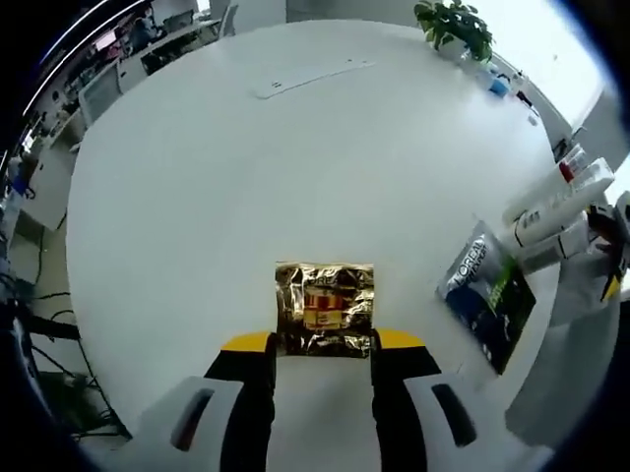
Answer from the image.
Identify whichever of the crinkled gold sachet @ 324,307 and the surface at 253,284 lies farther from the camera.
The surface at 253,284.
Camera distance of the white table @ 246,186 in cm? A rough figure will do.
Roughly 20 cm.
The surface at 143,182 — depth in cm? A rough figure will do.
Roughly 20 cm.
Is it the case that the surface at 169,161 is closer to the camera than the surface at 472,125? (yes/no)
Yes.
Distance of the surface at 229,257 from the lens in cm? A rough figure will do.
Roughly 17 cm.
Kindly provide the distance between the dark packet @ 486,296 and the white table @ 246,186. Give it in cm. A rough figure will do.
Roughly 28 cm.
